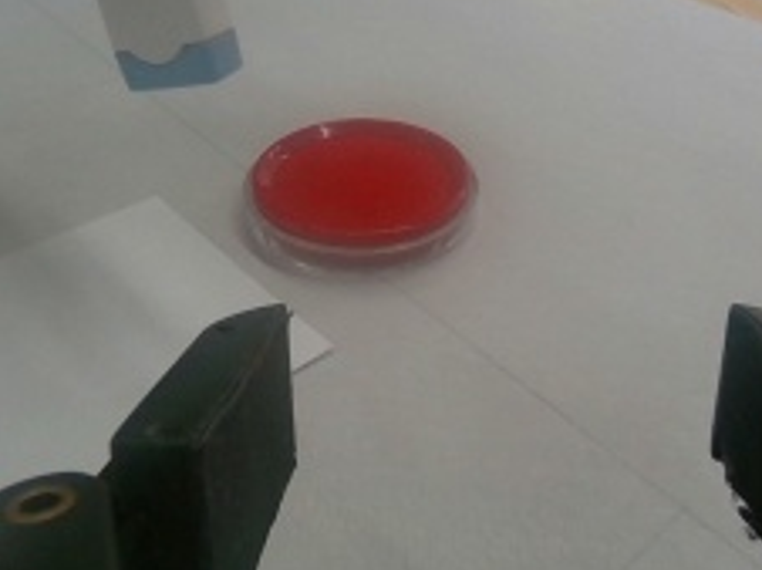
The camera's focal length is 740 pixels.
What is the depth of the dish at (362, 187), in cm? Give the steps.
Actual size ≈ 7.5 cm
Edge pixels: (251, 192), (473, 192)
Apparent size = 473 − 251 = 222 px
Distance = focal length × actual size ÷ apparent size = 740 × 7.5 ÷ 222 = 25.0 cm
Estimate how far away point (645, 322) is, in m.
0.225
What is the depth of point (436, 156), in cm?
26.4
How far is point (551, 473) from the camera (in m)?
0.183
